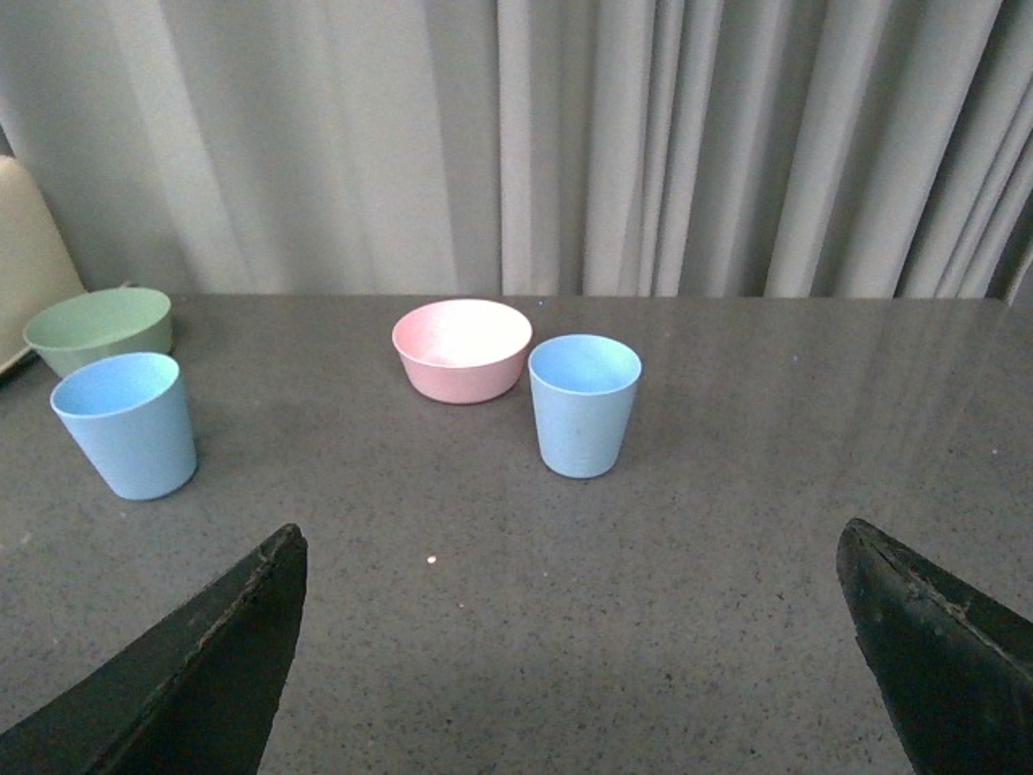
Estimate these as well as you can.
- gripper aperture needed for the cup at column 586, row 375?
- I'd say 6.6 centimeters.
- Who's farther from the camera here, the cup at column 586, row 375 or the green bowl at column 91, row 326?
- The green bowl is farther.
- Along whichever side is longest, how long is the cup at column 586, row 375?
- I make the cup at column 586, row 375 about 10.6 centimeters.
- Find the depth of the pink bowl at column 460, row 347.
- 61.9 centimeters, roughly.
